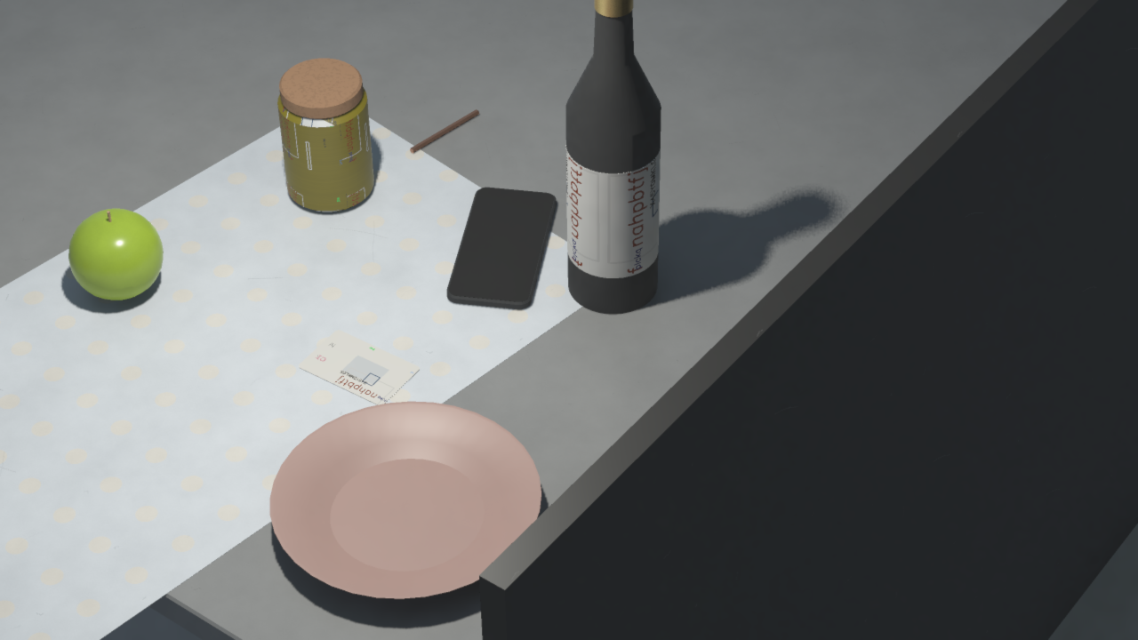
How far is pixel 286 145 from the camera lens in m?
2.064

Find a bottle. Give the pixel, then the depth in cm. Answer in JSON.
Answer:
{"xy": [613, 172], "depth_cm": 189.6}

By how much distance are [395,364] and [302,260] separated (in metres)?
0.157

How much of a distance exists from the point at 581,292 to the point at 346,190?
0.238 metres

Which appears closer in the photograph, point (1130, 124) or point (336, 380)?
point (336, 380)

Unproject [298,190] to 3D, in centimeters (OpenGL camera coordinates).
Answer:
(-23.6, 11.3, -208.8)

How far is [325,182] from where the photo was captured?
2.070m

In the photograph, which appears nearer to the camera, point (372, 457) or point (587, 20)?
point (372, 457)

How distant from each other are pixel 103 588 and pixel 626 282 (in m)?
0.497

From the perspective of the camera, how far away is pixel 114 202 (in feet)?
6.936

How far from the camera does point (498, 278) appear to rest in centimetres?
202.0

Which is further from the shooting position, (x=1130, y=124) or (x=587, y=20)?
(x=587, y=20)

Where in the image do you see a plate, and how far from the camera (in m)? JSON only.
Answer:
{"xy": [404, 499], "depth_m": 1.837}

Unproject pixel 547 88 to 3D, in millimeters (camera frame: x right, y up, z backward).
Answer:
(-20, 216, -2232)

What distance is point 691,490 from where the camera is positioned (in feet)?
5.360

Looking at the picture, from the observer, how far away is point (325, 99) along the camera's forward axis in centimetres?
202.6

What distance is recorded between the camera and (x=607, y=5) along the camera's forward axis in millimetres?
1818

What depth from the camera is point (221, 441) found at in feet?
6.204

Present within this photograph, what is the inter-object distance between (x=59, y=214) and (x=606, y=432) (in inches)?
21.71
